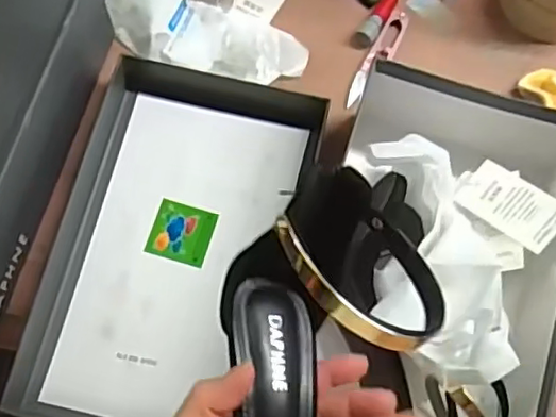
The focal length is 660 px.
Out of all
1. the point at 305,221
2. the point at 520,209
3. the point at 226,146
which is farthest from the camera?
the point at 226,146

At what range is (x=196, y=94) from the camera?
0.574 metres

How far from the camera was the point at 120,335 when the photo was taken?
1.698 feet

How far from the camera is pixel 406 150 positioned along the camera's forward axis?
1.568 ft

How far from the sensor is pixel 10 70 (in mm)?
446

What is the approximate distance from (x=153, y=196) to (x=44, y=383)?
0.569 feet

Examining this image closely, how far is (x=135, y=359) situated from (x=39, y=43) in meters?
0.247

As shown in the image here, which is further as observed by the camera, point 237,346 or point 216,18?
point 216,18

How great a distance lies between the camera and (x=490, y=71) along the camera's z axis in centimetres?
59.9

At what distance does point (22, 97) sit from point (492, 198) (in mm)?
357

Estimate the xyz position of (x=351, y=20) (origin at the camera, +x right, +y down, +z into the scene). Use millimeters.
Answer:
(66, -170, 614)

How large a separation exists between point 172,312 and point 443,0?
37.4 centimetres

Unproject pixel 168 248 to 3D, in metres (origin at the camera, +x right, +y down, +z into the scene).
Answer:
(-0.090, 0.033, 0.540)

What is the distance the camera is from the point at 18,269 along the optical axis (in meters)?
0.525

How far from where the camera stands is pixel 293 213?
0.996 feet

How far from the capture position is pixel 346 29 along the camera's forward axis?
61.2cm

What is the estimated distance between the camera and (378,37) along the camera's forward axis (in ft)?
1.974

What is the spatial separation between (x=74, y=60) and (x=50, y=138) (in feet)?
0.222

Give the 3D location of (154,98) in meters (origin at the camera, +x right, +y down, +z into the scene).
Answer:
(-0.108, -0.095, 0.576)

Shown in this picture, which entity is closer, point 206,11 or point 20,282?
point 20,282

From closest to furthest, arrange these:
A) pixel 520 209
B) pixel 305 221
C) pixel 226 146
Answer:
1. pixel 305 221
2. pixel 520 209
3. pixel 226 146

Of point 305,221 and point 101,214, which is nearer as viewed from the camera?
point 305,221

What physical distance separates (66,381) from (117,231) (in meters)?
0.127
